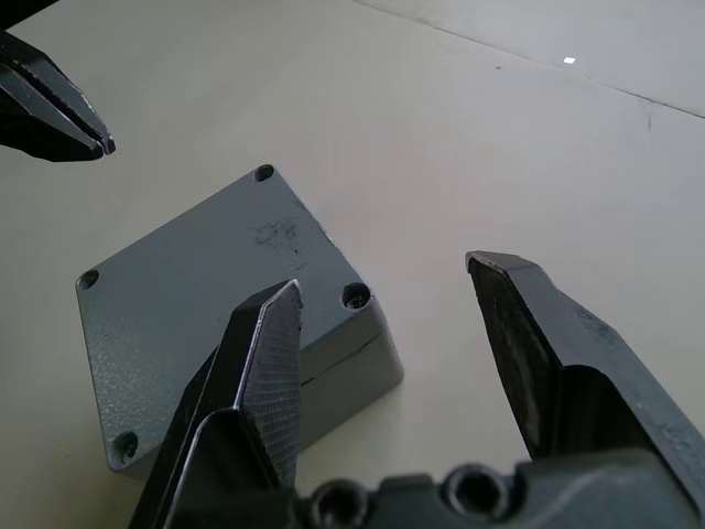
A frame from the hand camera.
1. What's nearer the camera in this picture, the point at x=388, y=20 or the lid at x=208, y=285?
the lid at x=208, y=285
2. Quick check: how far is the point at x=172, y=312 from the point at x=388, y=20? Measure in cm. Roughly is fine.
around 24 cm
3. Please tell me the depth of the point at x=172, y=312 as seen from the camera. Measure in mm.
around 125 mm
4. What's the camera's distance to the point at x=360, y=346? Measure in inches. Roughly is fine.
around 5 in
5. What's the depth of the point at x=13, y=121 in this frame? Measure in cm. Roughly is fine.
around 12 cm
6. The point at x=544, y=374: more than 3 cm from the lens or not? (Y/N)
Y
